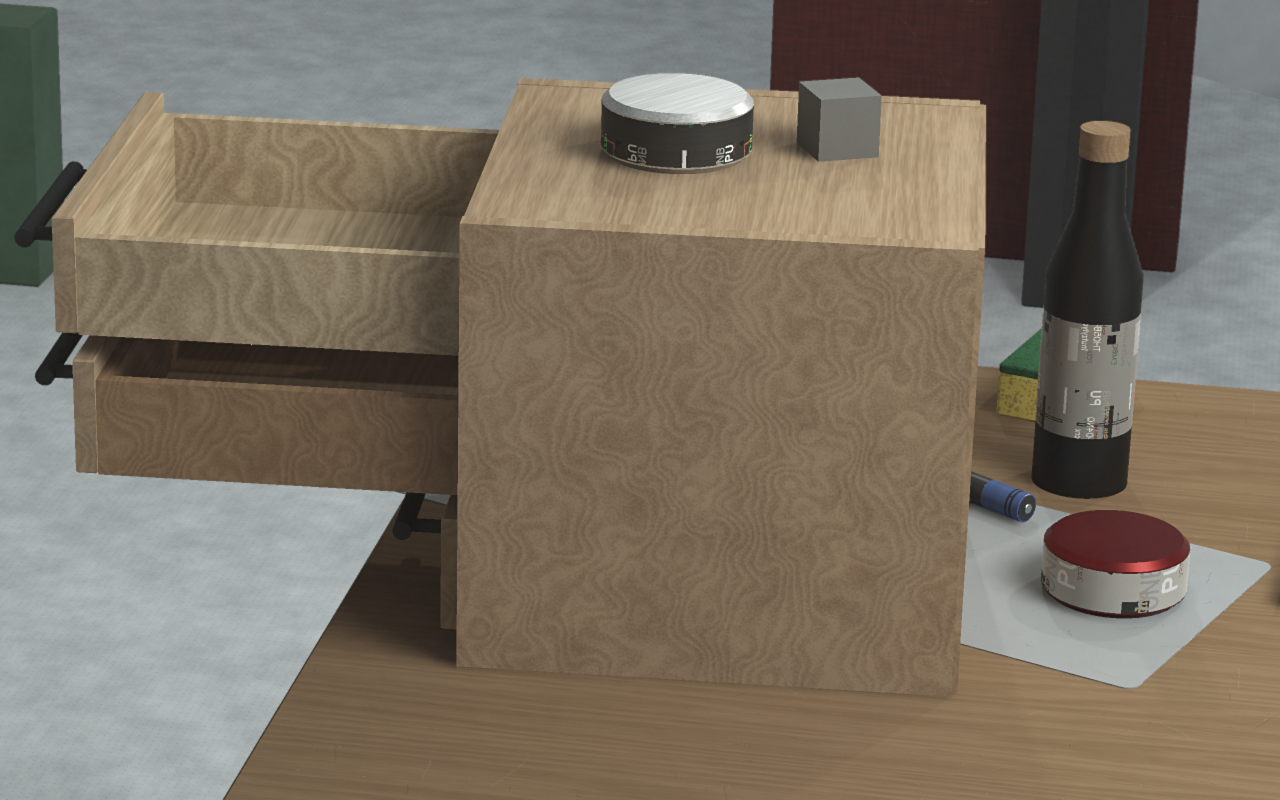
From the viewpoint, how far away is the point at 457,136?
2196 millimetres

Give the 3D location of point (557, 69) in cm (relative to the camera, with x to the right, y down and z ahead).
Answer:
(-13.0, -51.9, 581.6)

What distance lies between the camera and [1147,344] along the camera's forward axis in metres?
4.739

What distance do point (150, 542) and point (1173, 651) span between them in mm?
2158

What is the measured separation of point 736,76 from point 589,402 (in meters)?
3.854

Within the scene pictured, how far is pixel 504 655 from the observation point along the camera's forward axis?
2.048m

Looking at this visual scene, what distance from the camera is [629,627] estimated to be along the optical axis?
80.14 inches

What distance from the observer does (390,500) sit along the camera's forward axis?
420.8 cm

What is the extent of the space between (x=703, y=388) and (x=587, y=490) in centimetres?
8.8

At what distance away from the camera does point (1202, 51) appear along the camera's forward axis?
5850 millimetres

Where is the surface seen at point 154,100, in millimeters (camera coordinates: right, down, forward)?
(-288, -178, 2197)

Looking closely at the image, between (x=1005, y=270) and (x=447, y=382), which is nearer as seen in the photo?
(x=447, y=382)

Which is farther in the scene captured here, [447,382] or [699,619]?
[447,382]

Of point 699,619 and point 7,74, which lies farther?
point 7,74

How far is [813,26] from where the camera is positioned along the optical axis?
16.263ft

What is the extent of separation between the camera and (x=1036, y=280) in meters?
4.839

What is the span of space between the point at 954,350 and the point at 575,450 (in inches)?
8.35
